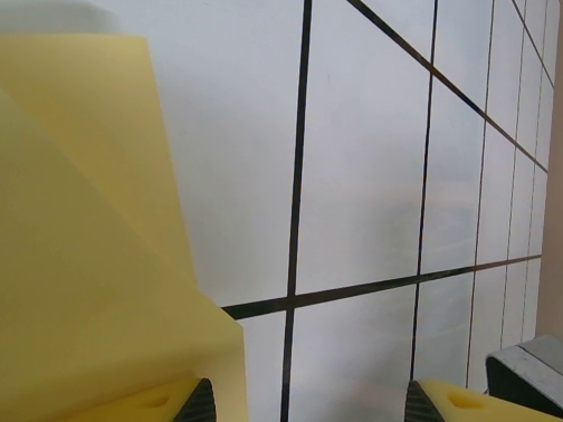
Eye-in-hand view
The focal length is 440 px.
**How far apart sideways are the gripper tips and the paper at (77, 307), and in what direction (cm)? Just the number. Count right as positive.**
-4.1

